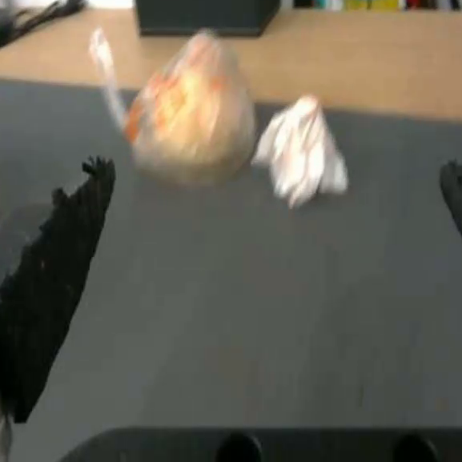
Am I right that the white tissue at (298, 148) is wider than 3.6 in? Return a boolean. false
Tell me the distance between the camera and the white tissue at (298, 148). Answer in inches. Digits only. 11.3
